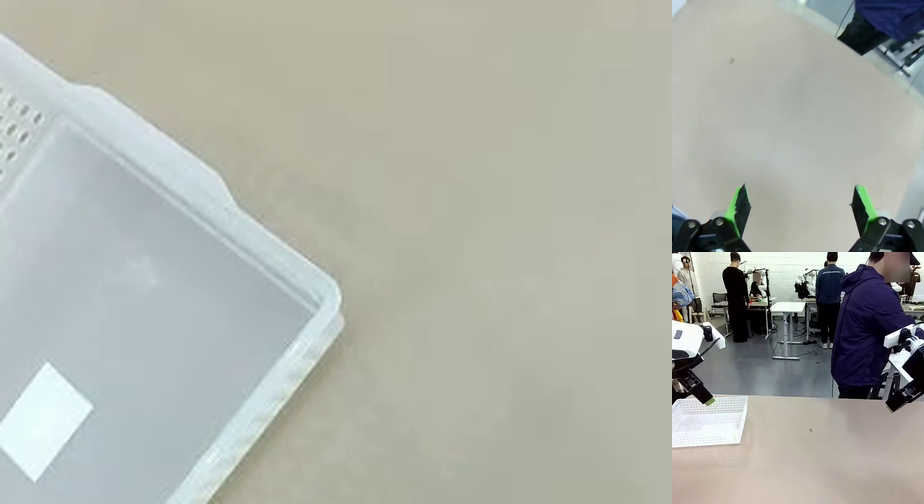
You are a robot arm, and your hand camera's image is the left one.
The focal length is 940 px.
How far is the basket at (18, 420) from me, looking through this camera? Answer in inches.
17.6 inches

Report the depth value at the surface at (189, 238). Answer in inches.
17.5 inches

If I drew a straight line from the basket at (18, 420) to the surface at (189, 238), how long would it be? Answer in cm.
12.7 centimeters

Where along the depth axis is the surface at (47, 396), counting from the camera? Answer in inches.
17.6 inches

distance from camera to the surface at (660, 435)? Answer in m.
0.382 meters

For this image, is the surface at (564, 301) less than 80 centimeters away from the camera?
yes

